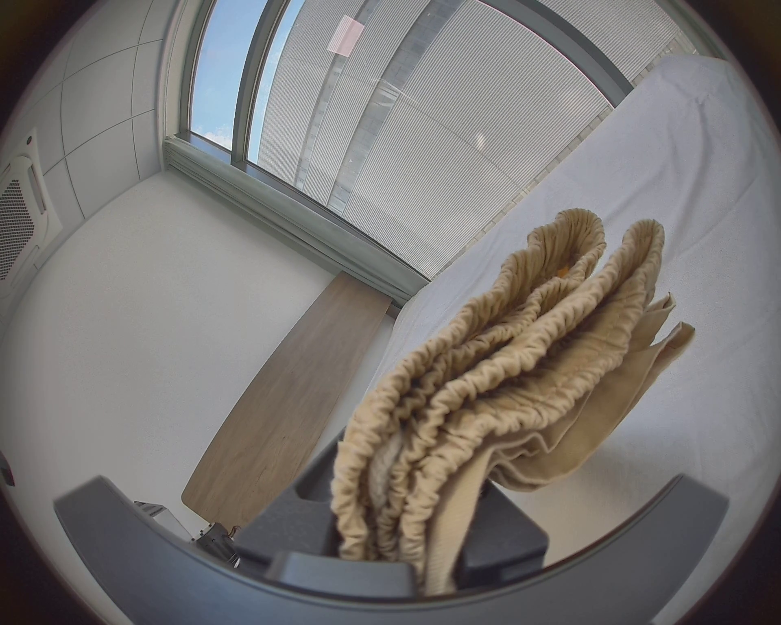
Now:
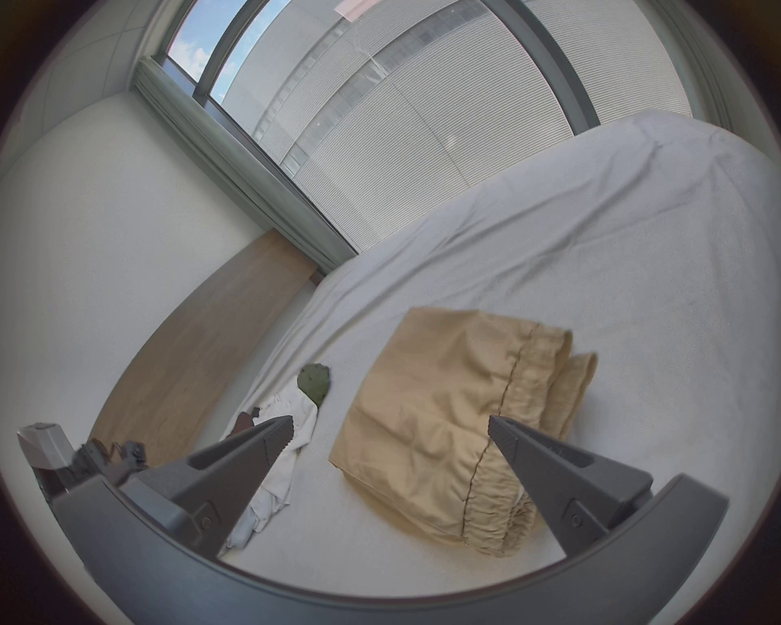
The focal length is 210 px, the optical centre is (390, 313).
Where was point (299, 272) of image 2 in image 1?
[375, 309]
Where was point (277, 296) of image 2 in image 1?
[359, 336]
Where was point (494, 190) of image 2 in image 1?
[563, 189]
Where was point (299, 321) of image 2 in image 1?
[386, 358]
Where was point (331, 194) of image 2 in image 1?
[390, 227]
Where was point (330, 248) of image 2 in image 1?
[400, 280]
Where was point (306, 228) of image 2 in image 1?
[374, 265]
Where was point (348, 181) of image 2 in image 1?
[404, 211]
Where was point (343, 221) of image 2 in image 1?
[408, 251]
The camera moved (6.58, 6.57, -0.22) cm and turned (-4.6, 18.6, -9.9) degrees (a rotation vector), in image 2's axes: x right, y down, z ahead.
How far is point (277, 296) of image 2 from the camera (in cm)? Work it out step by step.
Same point in image 1: (359, 336)
Lens distortion: too large to triangulate
Estimated depth ≈ 105.5 cm
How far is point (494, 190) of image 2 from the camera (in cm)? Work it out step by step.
Same point in image 1: (563, 189)
Lens distortion: too large to triangulate
Estimated depth ≈ 56.7 cm
